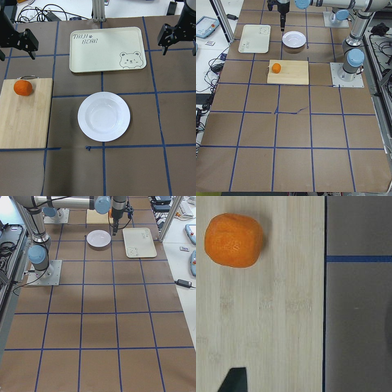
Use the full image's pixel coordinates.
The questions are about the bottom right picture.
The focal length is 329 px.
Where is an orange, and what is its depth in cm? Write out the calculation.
Pixel: (234, 239)
Edges: (204, 235), (263, 245)
Size in the image = sqrt((263 - 204)^2 + (245 - 235)^2) = 60 px
Actual size ≈ 7.6 cm
Depth = focal length * actual size / size in the image = 329 * 7.6 / 60 = 41.7 cm
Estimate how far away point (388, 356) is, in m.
0.50
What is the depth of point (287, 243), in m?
0.48
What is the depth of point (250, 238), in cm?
42.0
